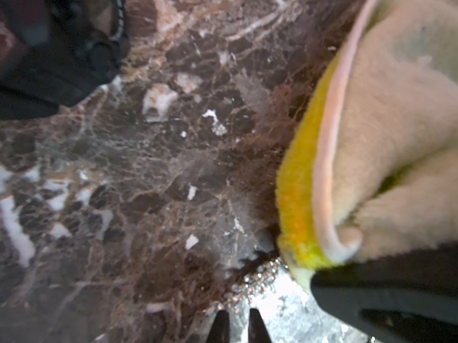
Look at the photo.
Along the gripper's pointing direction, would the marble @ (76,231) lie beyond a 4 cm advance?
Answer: No.
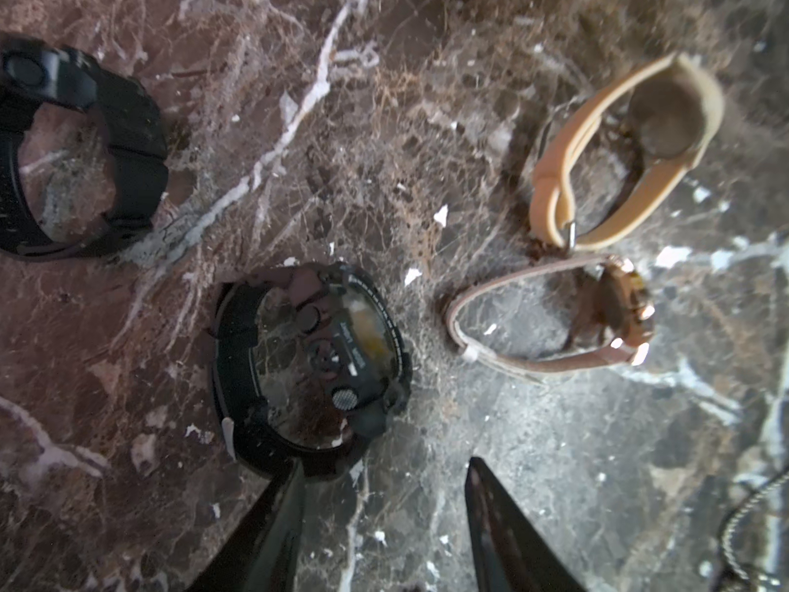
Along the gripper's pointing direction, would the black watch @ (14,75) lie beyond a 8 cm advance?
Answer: No.
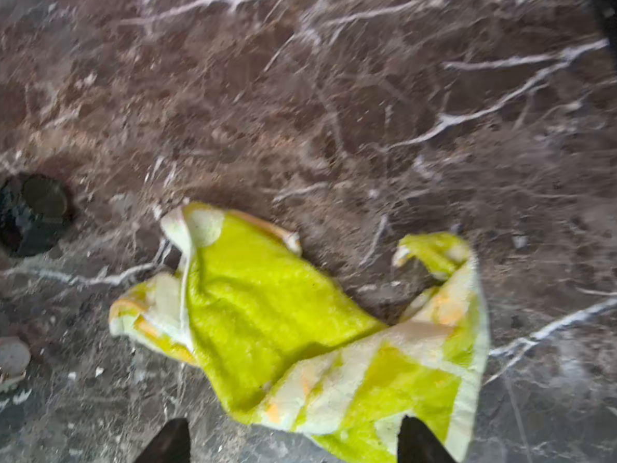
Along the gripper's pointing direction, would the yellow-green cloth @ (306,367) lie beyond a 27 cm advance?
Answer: No.
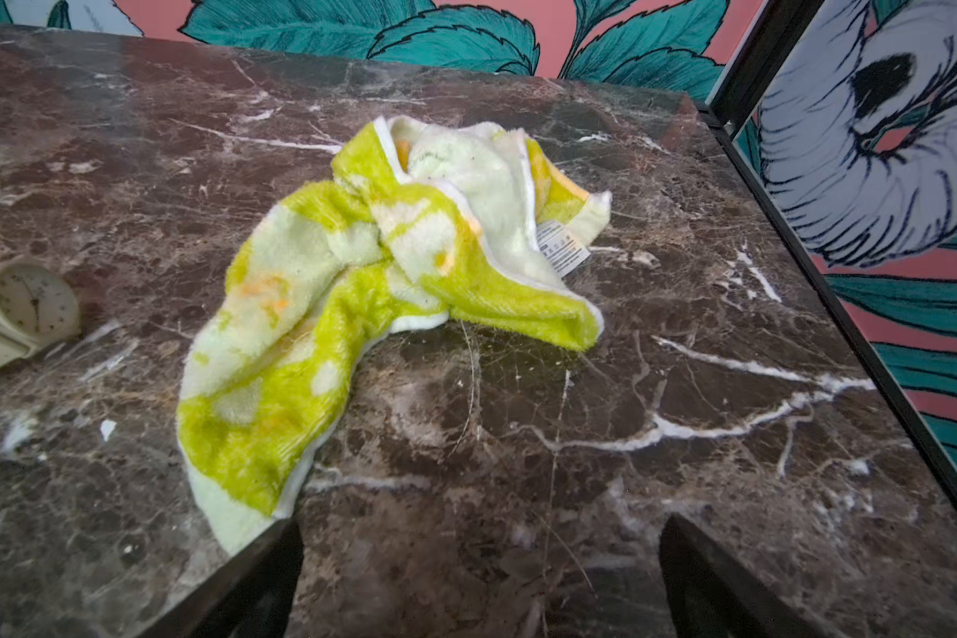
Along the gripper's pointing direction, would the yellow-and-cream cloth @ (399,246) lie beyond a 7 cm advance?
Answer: Yes.
